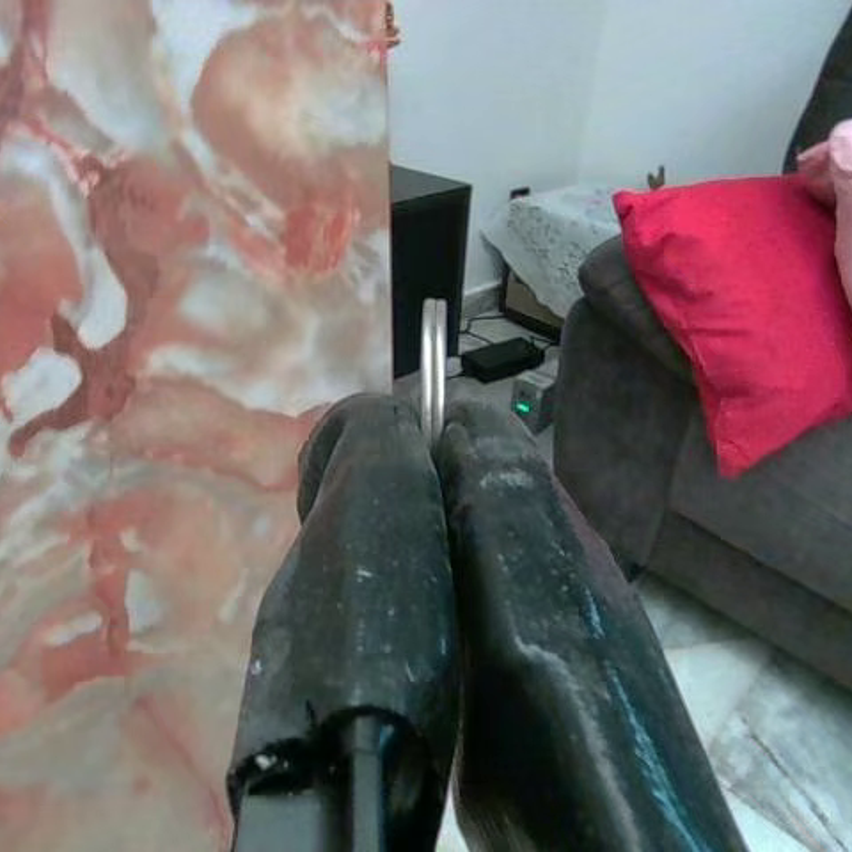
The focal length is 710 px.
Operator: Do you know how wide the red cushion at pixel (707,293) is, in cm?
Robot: 17.8cm
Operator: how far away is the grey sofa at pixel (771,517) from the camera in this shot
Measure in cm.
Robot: 77.2cm
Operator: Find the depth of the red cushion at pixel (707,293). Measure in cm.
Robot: 74.5cm
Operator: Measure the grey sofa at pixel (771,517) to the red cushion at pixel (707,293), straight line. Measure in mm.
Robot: 259mm
